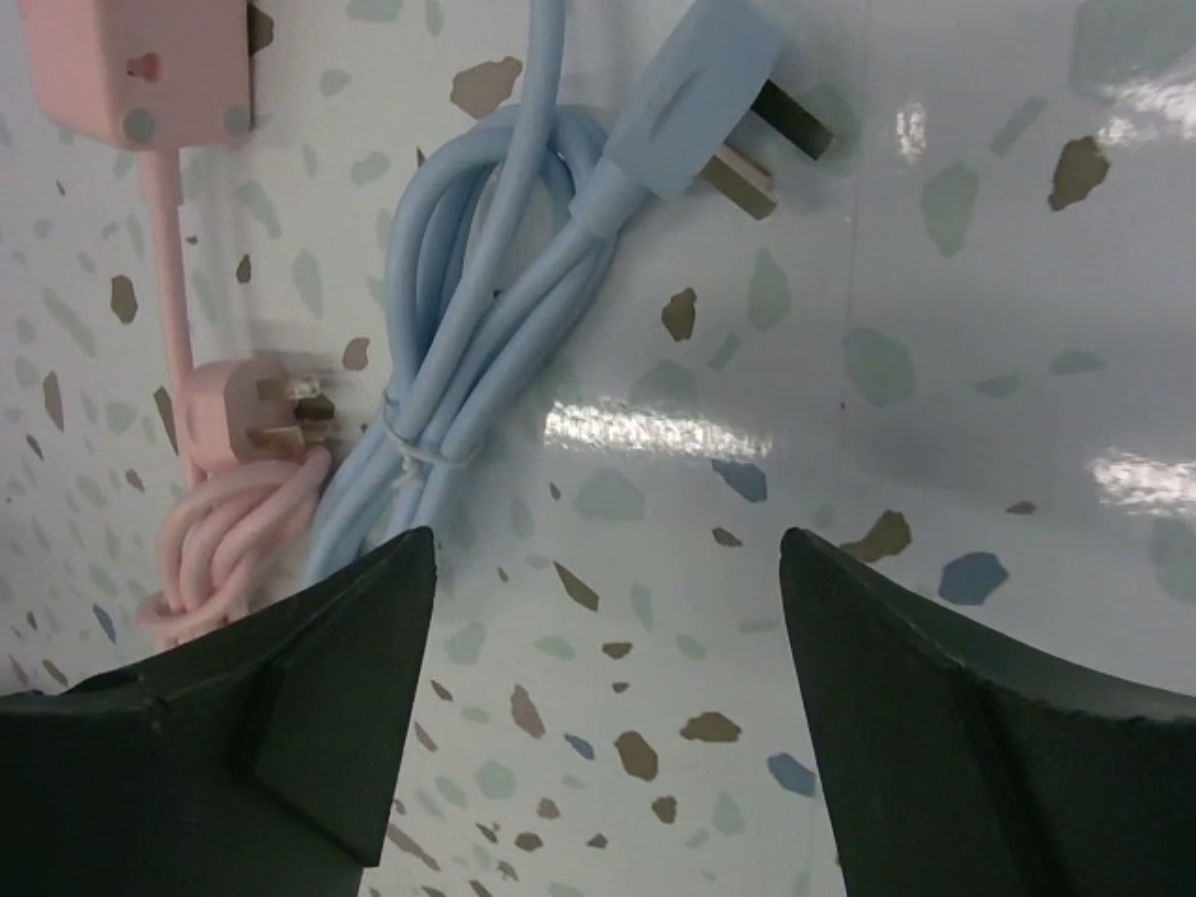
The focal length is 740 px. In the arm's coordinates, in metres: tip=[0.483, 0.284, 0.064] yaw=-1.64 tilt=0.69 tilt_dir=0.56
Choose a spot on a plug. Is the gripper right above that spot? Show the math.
Plug: at (703, 79)
Where the gripper would land: (686, 477)
Gap right in the image ~ 0.012 m
Gap up in the image ~ 0.087 m
Image right, in the arm's axes = (cos(yaw), sin(yaw)) = (cos(-1.64), sin(-1.64)) = (-0.069, -0.998)
Image up, in the arm's axes = (-sin(yaw), cos(yaw)) = (0.998, -0.069)
Move = gap right * image right + gap up * image up = 0.012 * (-0.069, -0.998) + 0.087 * (0.998, -0.069) = (0.086, -0.018) m
Target = tip + move = (0.483, 0.284) + (0.086, -0.018) = (0.569, 0.266) m
Distance to move = sqrt(0.086**2 + (-0.018)**2) = 0.088 m
Lined up (within 0.02 m)? 0.088 >= 0.02, so no
